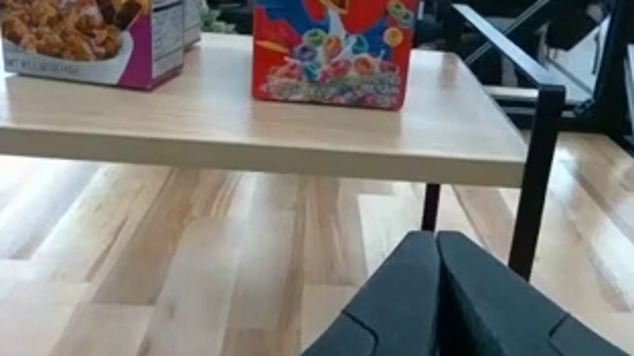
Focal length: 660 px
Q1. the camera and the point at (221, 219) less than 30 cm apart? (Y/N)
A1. N

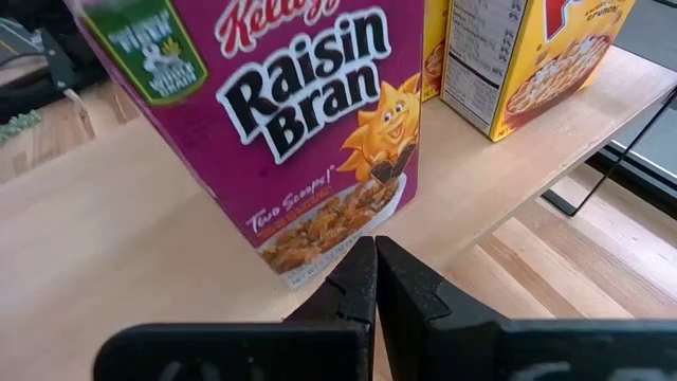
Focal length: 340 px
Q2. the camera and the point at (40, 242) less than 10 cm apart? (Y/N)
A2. N

